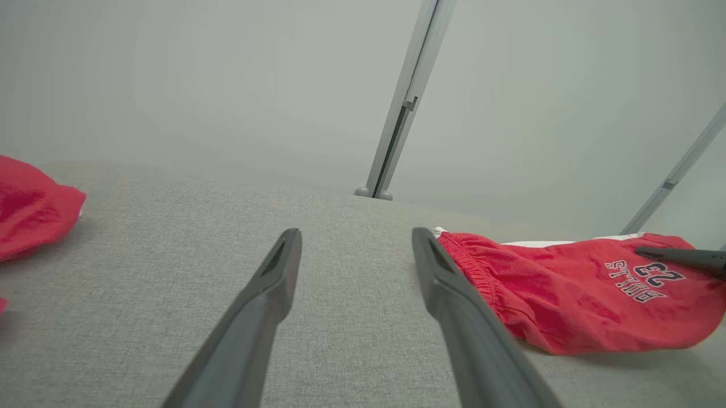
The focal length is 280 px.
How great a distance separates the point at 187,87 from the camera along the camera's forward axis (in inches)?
22.70

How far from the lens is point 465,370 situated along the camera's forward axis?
2.45 inches

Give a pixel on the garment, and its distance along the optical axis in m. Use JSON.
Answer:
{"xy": [572, 288], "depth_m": 0.266}

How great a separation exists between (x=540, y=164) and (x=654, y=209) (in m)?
0.638

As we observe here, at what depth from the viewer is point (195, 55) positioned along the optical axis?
54.9 cm

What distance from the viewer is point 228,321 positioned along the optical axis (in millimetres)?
67

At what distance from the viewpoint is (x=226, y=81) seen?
58.5cm

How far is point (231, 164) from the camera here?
2.237 feet

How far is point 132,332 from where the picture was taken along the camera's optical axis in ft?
0.568

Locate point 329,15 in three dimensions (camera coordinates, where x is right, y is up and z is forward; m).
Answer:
(-0.068, 0.408, 0.554)

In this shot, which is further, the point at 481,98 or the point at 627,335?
the point at 481,98

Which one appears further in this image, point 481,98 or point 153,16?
point 481,98

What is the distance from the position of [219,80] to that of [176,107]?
0.378ft

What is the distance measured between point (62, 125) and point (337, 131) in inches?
23.78

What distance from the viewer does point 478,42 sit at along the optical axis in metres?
0.628

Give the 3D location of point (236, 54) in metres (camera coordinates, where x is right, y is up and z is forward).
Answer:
(-0.260, 0.332, 0.561)

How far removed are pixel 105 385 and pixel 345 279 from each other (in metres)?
0.175
